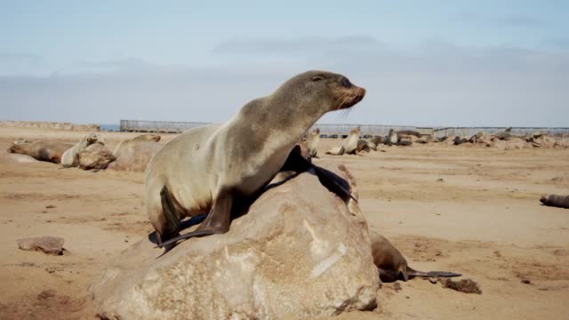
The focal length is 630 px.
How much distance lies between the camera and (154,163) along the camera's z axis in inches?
223

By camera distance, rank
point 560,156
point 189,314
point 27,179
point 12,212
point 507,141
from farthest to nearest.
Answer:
point 507,141 > point 560,156 > point 27,179 > point 12,212 > point 189,314

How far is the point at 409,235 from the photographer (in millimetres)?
8133

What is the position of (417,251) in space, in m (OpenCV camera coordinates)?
(1.52, 1.04, 7.21)

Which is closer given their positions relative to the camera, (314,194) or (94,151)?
(314,194)

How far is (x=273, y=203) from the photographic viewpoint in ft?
15.0

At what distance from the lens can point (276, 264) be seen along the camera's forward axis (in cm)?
427

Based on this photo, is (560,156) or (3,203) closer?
(3,203)

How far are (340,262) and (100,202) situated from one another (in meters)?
6.99

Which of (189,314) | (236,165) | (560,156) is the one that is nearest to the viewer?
(189,314)

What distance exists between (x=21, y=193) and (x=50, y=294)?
6.91 m

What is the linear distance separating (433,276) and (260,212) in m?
2.18

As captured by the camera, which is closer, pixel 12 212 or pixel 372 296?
pixel 372 296

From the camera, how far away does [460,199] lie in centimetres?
1170

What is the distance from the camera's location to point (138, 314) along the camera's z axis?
407 cm

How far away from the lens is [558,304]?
5.11 m

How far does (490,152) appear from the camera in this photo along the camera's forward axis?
29219mm

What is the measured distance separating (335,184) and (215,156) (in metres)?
1.25

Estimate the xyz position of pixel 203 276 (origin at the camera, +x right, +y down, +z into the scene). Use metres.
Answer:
(-0.54, 0.77, 4.15)

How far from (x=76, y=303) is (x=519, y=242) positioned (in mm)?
5512

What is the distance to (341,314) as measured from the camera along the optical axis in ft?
14.1

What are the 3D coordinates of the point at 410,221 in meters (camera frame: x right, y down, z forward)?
(1.82, 0.90, 9.12)

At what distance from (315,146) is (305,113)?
18210 mm
